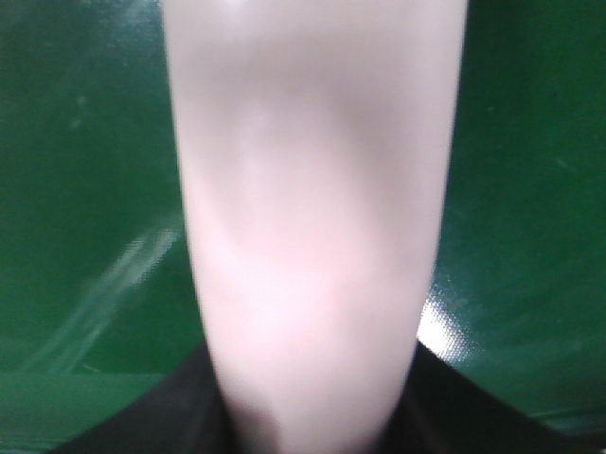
Of the spot at pixel column 492, row 225 and the spot at pixel column 401, row 393, the lower depth value goes to the spot at pixel column 401, row 393.
Of the spot at pixel column 468, row 284 and the spot at pixel column 425, row 403, the lower depth value goes to the spot at pixel column 425, row 403.
Of the spot at pixel column 272, row 143 and the spot at pixel column 581, row 342, the lower depth value goes to the spot at pixel column 272, row 143.
Measured from the camera, the spot at pixel column 285, row 326 is 76 mm away.
The direct distance between the spot at pixel column 468, row 284 and the spot at pixel column 272, row 143 works out to 105 mm.
